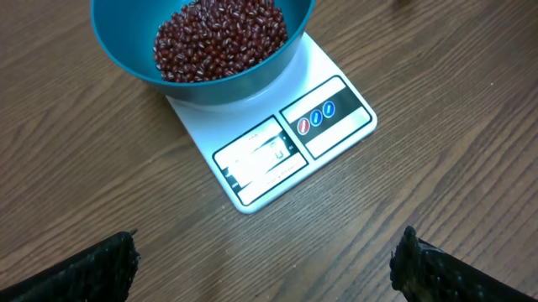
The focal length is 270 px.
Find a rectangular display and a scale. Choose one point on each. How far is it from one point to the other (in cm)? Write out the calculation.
Rectangular display: at (261, 158), depth ≈ 24.3 cm
Scale: at (267, 137), depth ≈ 24.8 cm
Difference across the image ≈ 2.1 cm
Depth difference = 24.8 − 24.3 = 0.5 cm
Total distance = √(difference across the image² + depth difference²) = √(2.1² + 0.5²) = 2.2 cm
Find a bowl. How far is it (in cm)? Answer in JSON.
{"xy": [128, 20], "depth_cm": 23.1}
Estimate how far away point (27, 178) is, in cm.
27.2
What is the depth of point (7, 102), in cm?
30.3
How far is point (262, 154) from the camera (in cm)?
24.4
